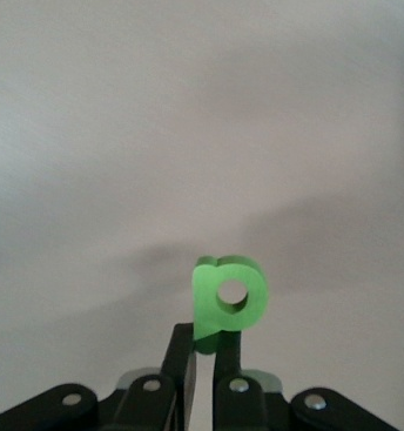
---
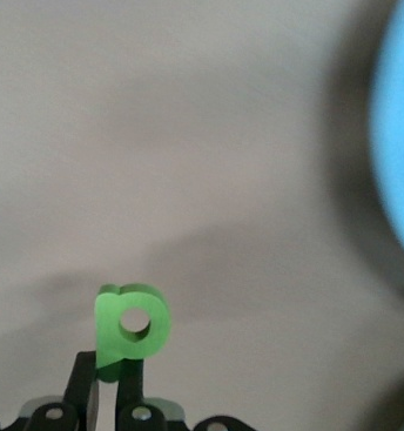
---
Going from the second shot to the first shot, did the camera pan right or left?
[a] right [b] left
[b]
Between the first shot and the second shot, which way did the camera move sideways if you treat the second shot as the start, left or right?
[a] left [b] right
[a]
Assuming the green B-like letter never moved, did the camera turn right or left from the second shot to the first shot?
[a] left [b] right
[a]
